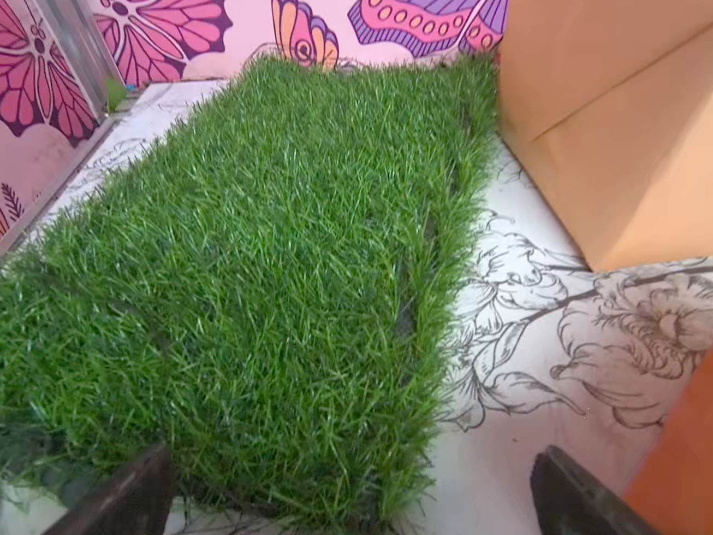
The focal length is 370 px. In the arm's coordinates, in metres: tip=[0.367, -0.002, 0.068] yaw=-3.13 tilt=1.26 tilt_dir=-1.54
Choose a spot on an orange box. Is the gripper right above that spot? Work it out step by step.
Orange box: at (697, 69)
Where the gripper would land: (360, 505)
Error right in the image ≈ 0.130 m
Error up in the image ≈ 0.110 m
Image right, in the arm's axes = (cos(yaw), sin(yaw)) = (cos(-3.13), sin(-3.13)) = (-1.000, -0.012)
Image up, in the arm's axes = (-sin(yaw), cos(yaw)) = (0.012, -1.000)
Move = error right × image right + error up × image up = 0.130 × (-1.000, -0.012) + 0.110 × (0.012, -1.000) = (-0.129, -0.112) m
Target = tip + move = (0.367, -0.002) + (-0.129, -0.112) = (0.238, -0.114) m
Distance to move = √((-0.129)² + (-0.112)²) = 0.171 m
Lined up (within 0.02 m)? 0.171 ≥ 0.02, so no
